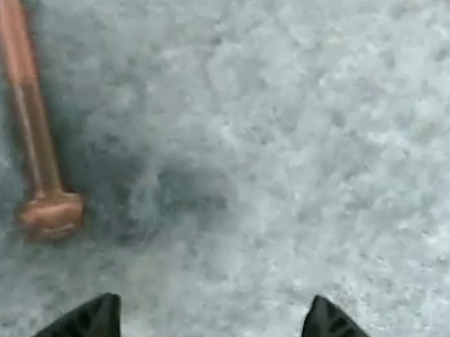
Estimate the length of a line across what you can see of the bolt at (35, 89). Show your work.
Actual size ≈ 6.7 cm
Endpoints: (25, 7), (55, 238)
Apparent size = sqrt((55 - 25)^2 + (238 - 7)^2) = 233 px
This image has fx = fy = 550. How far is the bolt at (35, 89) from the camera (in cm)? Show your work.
Depth = focal length * actual size / apparent size = 550 * 6.7 / 233 = 15.8 cm
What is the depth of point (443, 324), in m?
0.164
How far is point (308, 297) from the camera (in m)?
0.161
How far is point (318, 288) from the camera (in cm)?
16.1
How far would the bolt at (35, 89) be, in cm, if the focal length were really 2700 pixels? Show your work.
Depth = focal length * actual size / apparent size = 2700 * 6.7 / 233 = 77.6 cm
